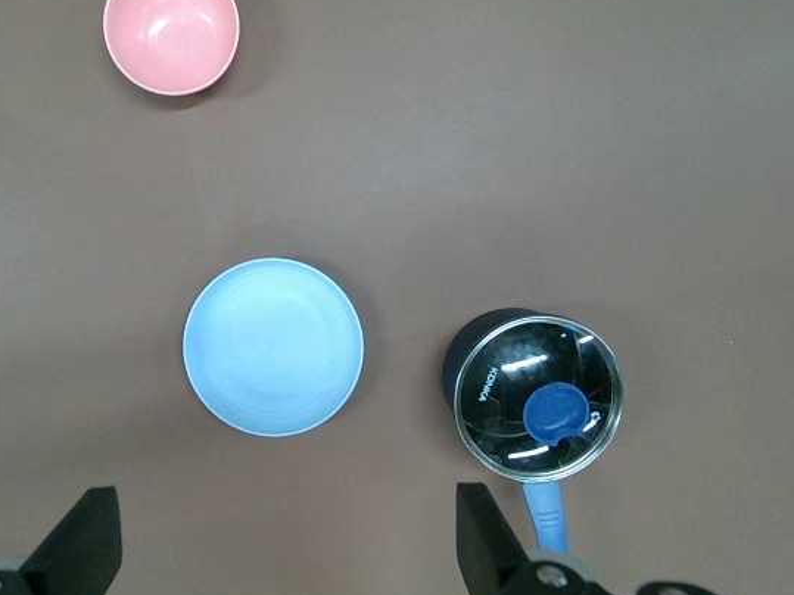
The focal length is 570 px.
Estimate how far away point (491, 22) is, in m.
0.616
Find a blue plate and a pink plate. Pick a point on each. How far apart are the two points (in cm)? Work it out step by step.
Blue plate: at (271, 345), depth: about 65.3 cm
Pink plate: at (170, 13), depth: about 61.2 cm
Difference across the image: about 37.7 cm
Depth difference = 65.3 - 61.2 = 4.1 cm
Straight-line distance = sqrt(difference across the image^2 + depth difference^2) = sqrt(37.7^2 + 4.1^2) = 37.9 cm
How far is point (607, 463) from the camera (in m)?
0.671
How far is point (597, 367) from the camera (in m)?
0.587
